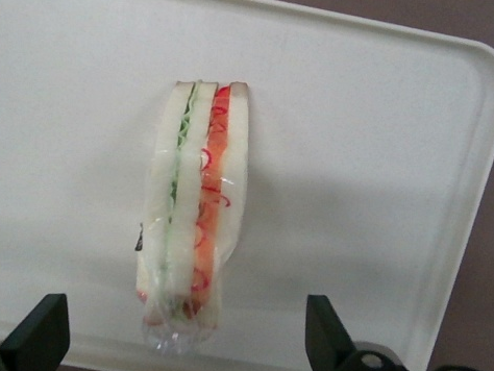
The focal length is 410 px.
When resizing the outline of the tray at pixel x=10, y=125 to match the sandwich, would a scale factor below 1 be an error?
no
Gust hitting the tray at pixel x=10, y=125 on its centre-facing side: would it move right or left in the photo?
left
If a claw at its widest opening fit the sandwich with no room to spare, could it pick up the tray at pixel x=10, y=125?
no
